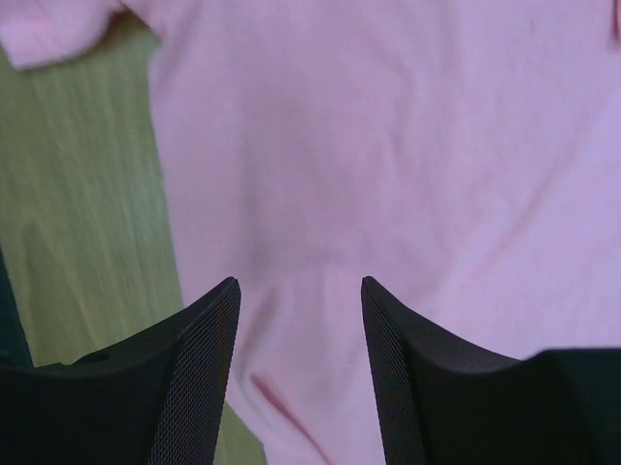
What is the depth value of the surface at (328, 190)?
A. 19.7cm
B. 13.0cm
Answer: A
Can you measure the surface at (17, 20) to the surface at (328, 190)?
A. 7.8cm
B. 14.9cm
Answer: B
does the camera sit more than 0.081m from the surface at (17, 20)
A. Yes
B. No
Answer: A
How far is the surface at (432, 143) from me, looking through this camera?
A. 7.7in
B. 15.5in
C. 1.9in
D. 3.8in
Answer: A
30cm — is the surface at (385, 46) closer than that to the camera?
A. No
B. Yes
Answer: B
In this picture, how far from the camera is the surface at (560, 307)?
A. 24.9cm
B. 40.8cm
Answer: A
